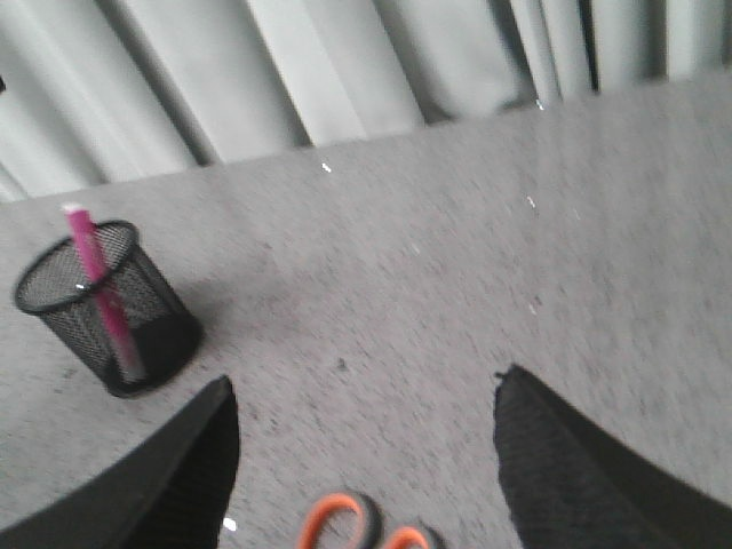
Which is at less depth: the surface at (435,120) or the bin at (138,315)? The bin at (138,315)
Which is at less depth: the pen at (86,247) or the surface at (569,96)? The pen at (86,247)
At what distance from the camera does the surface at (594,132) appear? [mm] Approx. 493 mm
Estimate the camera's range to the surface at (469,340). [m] Approx. 0.361 m
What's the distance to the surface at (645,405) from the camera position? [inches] Approx. 11.5 in
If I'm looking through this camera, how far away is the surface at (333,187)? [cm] Approx. 55.7 cm
